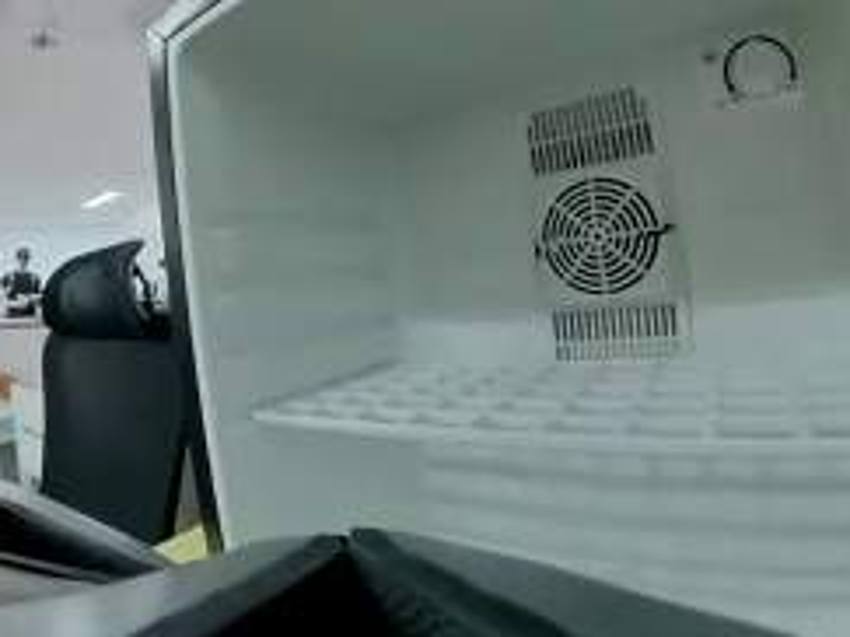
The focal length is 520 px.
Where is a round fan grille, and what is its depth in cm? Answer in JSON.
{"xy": [606, 232], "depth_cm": 34.3}
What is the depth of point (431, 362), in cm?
43.4
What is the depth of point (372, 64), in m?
0.351
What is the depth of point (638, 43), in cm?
31.4
